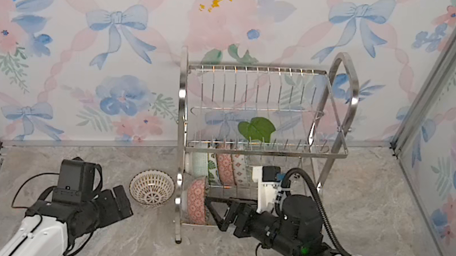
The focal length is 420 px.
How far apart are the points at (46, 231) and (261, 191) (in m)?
0.410
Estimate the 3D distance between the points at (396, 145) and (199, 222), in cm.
70.4
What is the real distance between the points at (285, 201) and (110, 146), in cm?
64.4
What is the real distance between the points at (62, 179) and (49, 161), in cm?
51.7
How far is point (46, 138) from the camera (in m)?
1.252
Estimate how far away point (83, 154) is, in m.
1.213
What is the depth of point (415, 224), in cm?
106.4
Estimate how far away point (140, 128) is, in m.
1.230
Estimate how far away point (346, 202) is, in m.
1.109
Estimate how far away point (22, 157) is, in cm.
121.1
